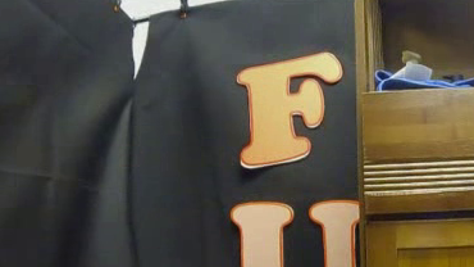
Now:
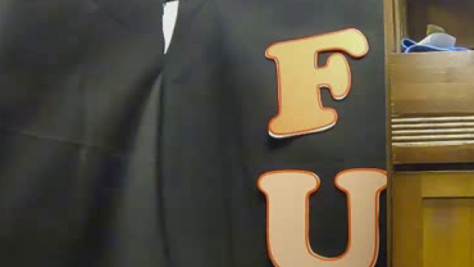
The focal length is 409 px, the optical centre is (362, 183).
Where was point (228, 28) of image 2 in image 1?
[199, 52]
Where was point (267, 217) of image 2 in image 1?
[241, 250]
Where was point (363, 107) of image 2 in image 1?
[336, 136]
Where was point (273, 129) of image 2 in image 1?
[245, 159]
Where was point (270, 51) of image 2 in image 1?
[242, 77]
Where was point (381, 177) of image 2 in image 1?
[356, 211]
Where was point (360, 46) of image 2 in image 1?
[334, 71]
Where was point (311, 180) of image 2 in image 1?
[285, 212]
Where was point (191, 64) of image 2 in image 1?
[161, 90]
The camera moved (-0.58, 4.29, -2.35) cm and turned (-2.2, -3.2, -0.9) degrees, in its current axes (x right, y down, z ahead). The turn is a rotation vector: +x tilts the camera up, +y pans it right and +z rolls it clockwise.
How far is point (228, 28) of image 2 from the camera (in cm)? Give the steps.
Match in image 1: (199, 52)
Lens distortion: too large to triangulate
Depth by eye ≈ 110.7 cm
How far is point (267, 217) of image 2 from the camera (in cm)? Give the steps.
Match in image 1: (241, 250)
Lens distortion: too large to triangulate
Depth by eye ≈ 100.3 cm
